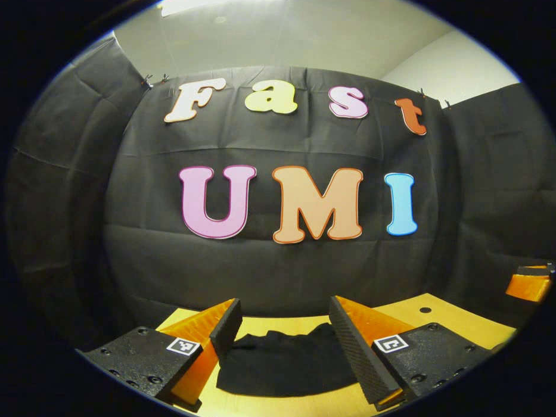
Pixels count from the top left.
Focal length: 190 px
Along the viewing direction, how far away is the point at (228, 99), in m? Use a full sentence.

From the viewpoint of this photo, the point at (228, 99) is 0.695 m away.

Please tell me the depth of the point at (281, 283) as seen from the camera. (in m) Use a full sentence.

Looking through the camera, the point at (281, 283) is about 0.621 m away.

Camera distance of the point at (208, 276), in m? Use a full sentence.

From the lens, the point at (208, 276) is about 0.615 m away.

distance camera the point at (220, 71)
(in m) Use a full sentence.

The range from the camera to the point at (220, 71) is 0.722 m.

